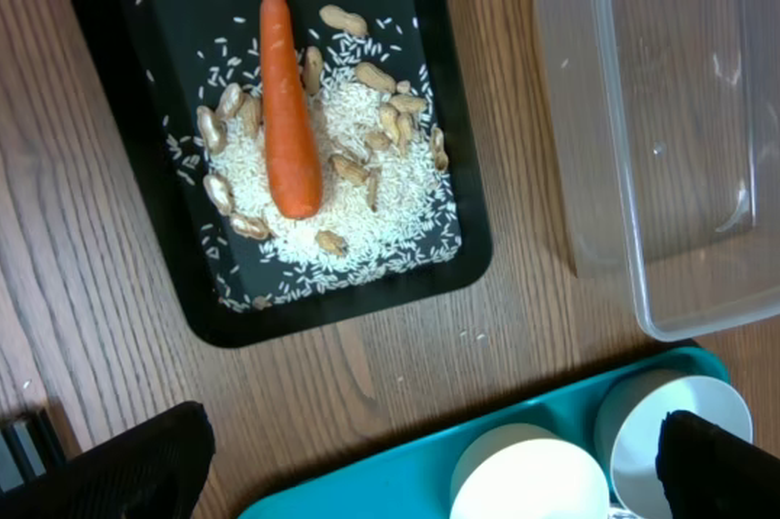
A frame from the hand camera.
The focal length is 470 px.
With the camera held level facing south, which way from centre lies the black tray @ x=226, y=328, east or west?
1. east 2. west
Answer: 1
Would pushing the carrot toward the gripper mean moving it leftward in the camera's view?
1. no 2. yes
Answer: 1
